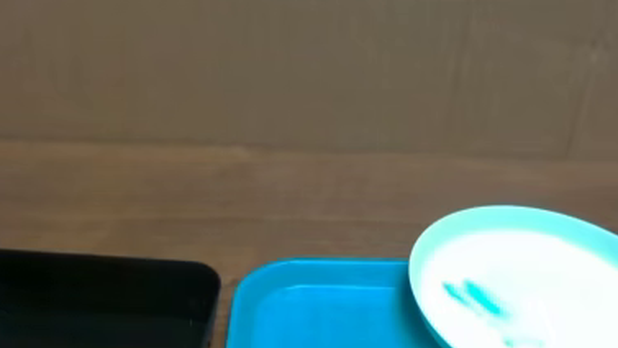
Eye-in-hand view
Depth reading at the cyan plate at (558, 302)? 370mm
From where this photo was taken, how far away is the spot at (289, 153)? 609mm
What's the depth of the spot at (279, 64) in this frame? 595mm
